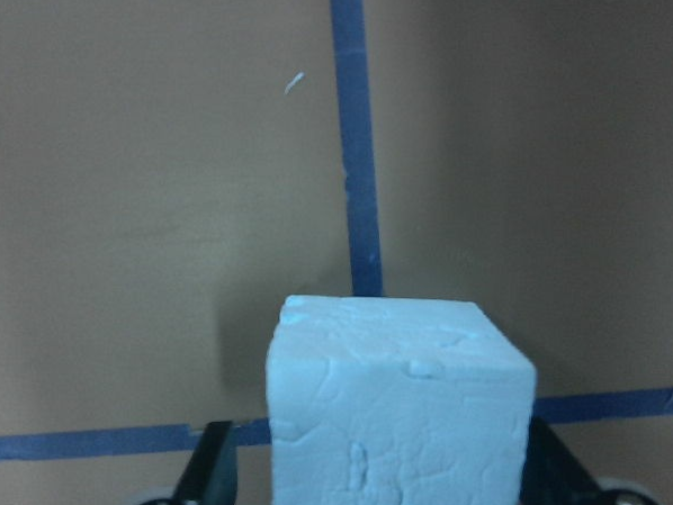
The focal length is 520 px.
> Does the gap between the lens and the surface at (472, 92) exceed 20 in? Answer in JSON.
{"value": false}
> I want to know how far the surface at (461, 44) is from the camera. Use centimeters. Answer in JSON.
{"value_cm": 15.6}
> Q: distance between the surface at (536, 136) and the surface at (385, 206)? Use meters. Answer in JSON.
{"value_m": 0.051}
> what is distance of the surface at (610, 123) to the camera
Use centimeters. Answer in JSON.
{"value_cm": 16.0}
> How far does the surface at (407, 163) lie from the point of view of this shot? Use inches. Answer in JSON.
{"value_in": 6.4}
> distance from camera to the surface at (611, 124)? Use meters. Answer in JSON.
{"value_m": 0.160}
